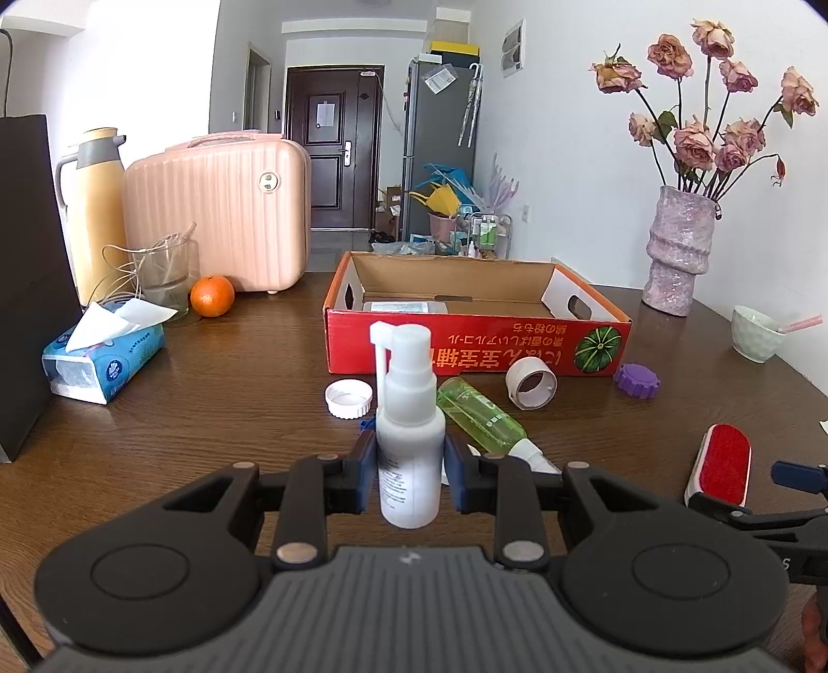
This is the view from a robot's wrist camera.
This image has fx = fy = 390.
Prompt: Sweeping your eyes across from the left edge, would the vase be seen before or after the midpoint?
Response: After.

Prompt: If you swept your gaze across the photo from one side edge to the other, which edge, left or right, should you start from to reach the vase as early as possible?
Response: Right.

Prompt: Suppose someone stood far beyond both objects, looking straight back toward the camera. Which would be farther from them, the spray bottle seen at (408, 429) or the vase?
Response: The spray bottle.

